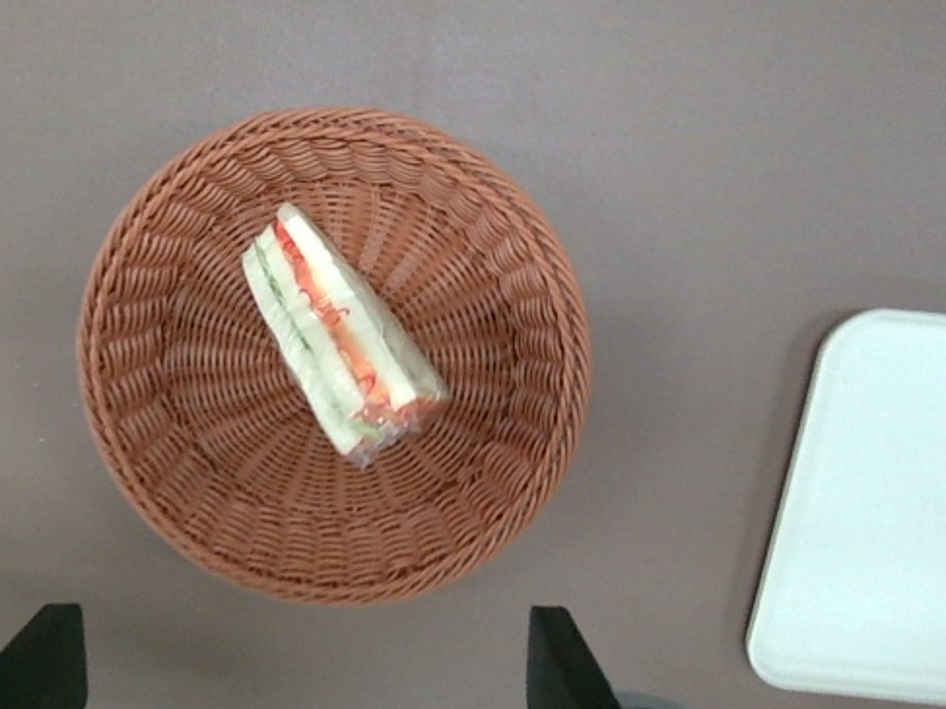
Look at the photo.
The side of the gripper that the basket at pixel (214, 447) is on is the left.
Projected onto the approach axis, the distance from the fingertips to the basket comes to 32.5cm.
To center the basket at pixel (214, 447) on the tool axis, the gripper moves 8.6cm left and 4.9cm down.
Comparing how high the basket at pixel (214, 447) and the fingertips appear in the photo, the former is higher.
